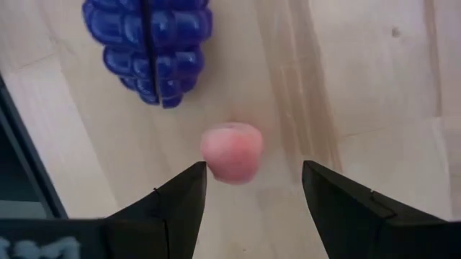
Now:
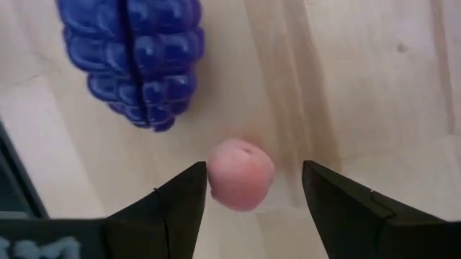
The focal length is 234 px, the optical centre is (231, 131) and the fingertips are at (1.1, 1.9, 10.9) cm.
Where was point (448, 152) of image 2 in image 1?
[435, 129]
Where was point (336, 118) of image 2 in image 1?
[333, 99]
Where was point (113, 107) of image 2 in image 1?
[125, 82]
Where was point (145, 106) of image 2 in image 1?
[157, 82]
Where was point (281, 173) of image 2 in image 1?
[280, 151]
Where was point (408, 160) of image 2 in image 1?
[399, 138]
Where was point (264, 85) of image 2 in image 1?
[267, 66]
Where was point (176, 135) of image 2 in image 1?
[182, 113]
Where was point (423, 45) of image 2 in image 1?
[415, 30]
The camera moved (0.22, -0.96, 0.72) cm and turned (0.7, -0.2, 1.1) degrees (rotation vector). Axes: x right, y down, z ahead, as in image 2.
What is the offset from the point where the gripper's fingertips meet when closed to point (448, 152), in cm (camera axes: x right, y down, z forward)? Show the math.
Match in image 1: (435, 129)
Lens distortion: small
With the camera's turn undone = (435, 129) rotated by (-0.7, 0.2, -1.1) degrees = (436, 128)
Disparity in y = 128 - 152 = -24 px
Pixels from centre = 128 - 131 = -3 px
Depth = (focal length × move down - pixels from centre × move ahead) / disparity = (234 × (-0.96) - (-3) × 0.72) / (-24) = (-224.64 - (-2.16)) / (-24) = -222.48 / (-24) = 9.3 cm
Right of the camera = (x - centre x) × depth / focal length = (448 - 231) × 9.3 / 234 = 8.6 cm
Down from the camera = (y - centre y) × depth / focal length = (152 - 131) × 9.3 / 234 = 0.8 cm
From the fingertips = (right, down, depth) - fingertips = (8.6, 0.8, 9.3) - (1.1, 1.9, 10.9) = (7.5, -1.1, -1.6) cm
Between the fingers? no
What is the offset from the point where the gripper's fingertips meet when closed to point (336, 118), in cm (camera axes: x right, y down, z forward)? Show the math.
Match in image 1: (333, 99)
Lens distortion: small
With the camera's turn undone = (333, 99) rotated by (-0.7, 0.2, -1.1) degrees = (333, 100)
Disparity in y = 100 - 118 = -18 px
Pixels from centre = 100 - 131 = -31 px
Depth = (focal length × move down - pixels from centre × move ahead) / disparity = (234 × (-0.96) - (-31) × 0.72) / (-18) = (-224.64 - (-22.32)) / (-18) = -202.32 / (-18) = 11.2 cm
Right of the camera = (x - centre x) × depth / focal length = (336 - 231) × 11.2 / 234 = 5.0 cm
Down from the camera = (y - centre y) × depth / focal length = (118 - 131) × 11.2 / 234 = -0.6 cm
From the fingertips = (right, down, depth) - fingertips = (5.0, -0.6, 11.2) - (1.1, 1.9, 10.9) = (3.9, -2.5, 0.3) cm
Between the fingers? no
